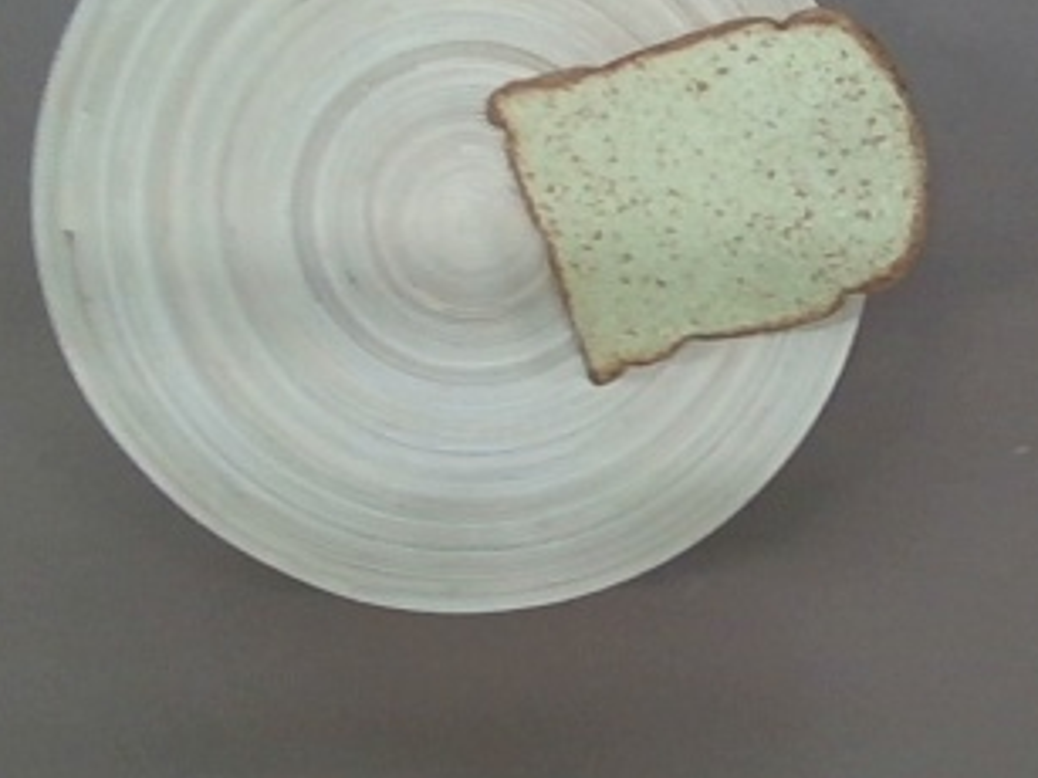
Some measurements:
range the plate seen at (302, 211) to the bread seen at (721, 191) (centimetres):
16
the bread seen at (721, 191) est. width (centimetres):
14
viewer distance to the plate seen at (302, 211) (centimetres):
49
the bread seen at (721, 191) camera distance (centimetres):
47
